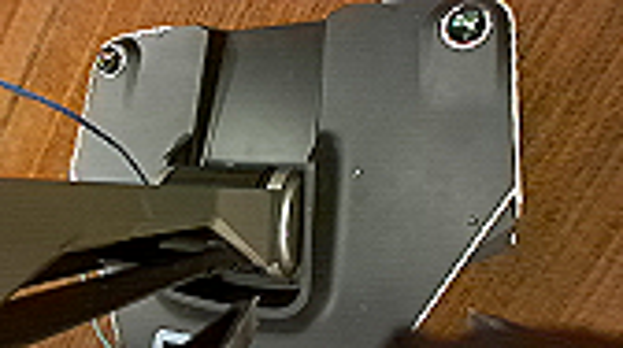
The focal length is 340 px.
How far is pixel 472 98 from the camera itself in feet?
1.287

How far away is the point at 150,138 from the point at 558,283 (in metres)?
0.722

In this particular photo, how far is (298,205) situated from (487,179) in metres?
0.216

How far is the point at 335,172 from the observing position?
0.418 metres

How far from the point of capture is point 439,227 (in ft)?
1.256

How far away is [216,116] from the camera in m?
0.516

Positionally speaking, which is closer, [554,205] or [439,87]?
[439,87]

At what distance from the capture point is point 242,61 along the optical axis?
1.748 feet

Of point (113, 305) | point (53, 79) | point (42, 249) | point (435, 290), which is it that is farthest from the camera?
point (53, 79)

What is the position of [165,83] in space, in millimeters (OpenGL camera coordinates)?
(-225, 141, -516)

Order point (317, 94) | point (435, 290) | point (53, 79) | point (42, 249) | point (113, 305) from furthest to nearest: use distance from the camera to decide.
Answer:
point (53, 79)
point (317, 94)
point (435, 290)
point (113, 305)
point (42, 249)

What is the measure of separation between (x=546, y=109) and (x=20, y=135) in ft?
4.280

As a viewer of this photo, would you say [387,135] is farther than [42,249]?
Yes

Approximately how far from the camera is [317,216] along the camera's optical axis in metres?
0.410

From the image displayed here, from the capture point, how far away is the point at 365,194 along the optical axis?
1.334 feet

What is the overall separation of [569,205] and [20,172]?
4.413 feet

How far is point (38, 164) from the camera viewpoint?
0.946 metres

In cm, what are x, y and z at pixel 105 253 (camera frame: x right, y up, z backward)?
(-13.6, -5.3, -22.1)

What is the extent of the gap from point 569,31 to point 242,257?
671 mm

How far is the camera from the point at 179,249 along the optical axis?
0.267 m

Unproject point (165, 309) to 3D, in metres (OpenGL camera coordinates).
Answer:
(-0.198, -0.184, -0.455)

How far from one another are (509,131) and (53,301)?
0.426 metres

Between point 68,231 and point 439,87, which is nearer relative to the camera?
point 68,231
